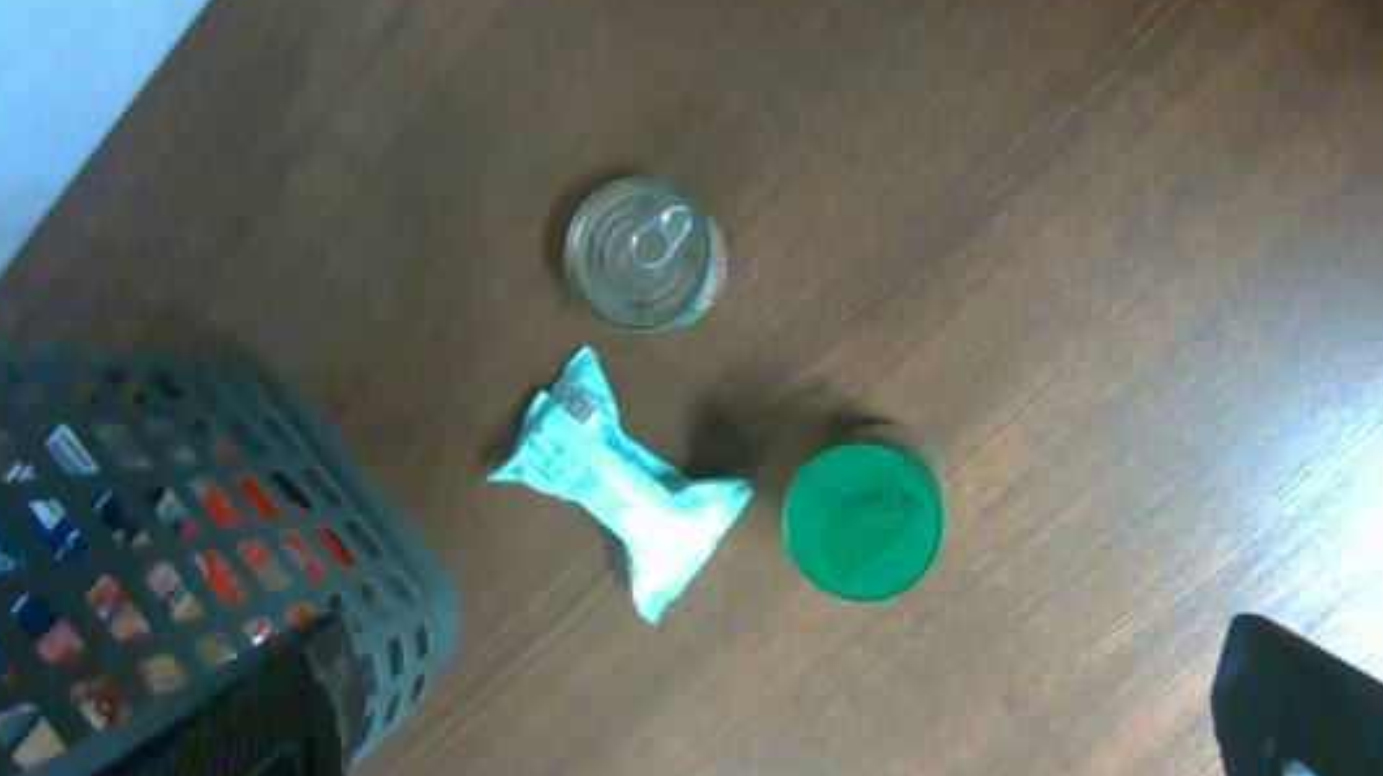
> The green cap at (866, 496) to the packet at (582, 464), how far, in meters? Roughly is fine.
It's about 0.15 m.
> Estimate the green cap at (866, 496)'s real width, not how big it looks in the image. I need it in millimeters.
65 mm
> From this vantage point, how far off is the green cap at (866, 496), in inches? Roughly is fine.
14 in from the camera.
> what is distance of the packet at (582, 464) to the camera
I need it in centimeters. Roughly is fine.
I'd estimate 42 cm.
